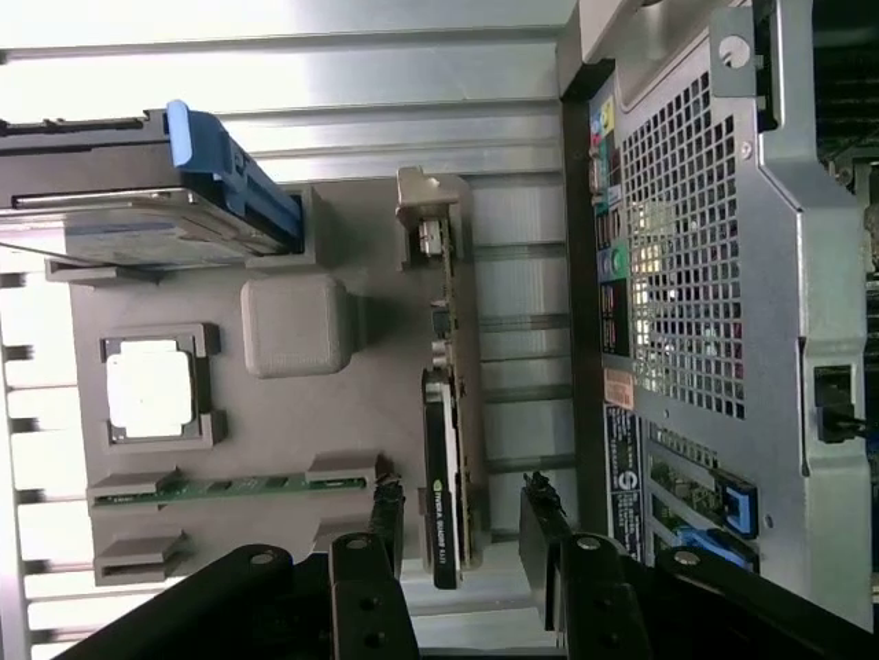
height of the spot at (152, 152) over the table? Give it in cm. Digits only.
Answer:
15.8
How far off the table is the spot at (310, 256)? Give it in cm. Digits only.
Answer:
4.7
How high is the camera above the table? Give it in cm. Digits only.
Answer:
30.4
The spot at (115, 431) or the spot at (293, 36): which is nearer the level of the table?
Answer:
spot at (293, 36)
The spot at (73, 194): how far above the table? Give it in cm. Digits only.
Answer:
15.7
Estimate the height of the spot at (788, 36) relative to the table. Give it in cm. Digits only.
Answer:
15.5
